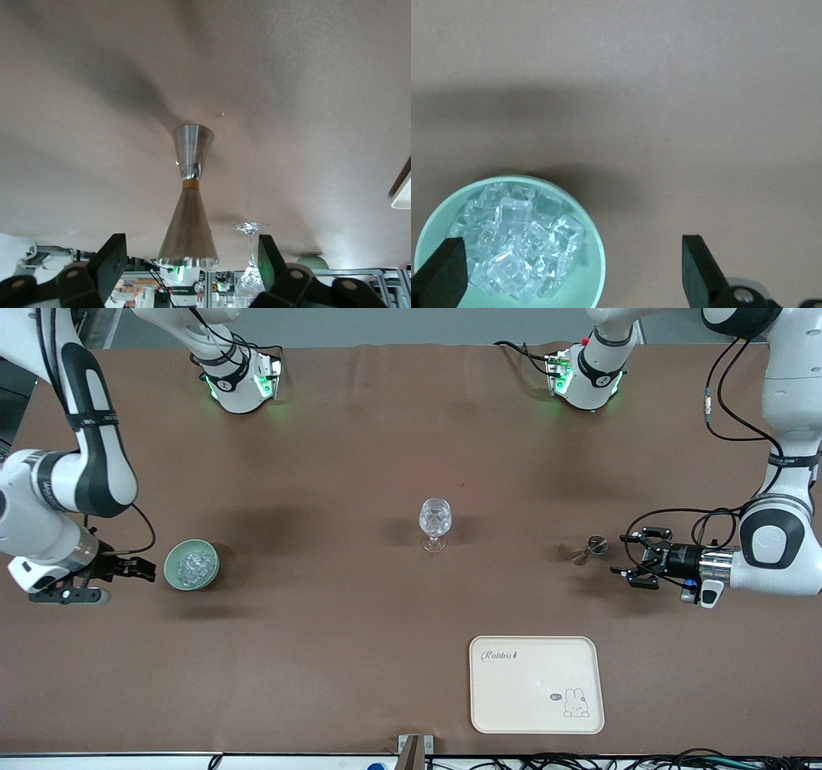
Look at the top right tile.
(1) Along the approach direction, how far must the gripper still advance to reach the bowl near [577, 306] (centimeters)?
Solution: 10.6 centimeters
